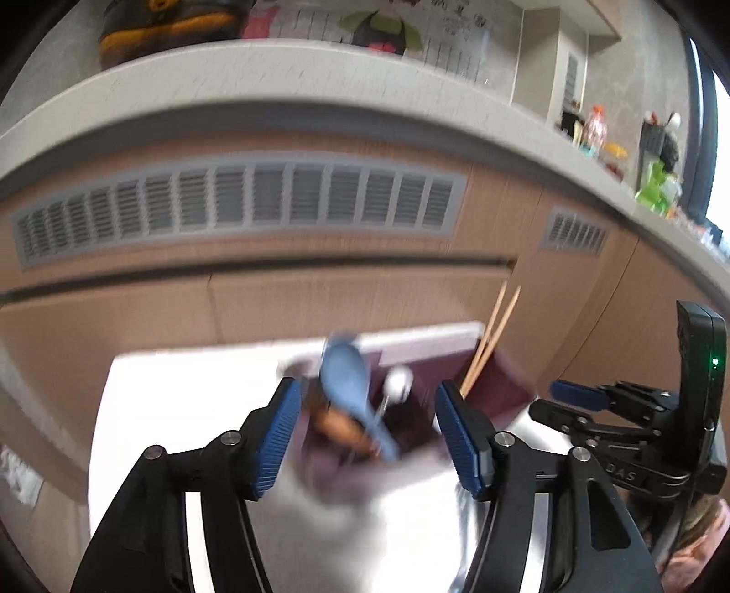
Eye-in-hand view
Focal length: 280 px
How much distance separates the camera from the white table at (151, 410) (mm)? 219
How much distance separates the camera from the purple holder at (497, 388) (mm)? 230
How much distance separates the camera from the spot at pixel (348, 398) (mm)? 185
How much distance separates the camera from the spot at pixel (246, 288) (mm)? 292
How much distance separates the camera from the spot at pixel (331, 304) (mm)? 341
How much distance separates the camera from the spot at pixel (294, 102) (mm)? 193
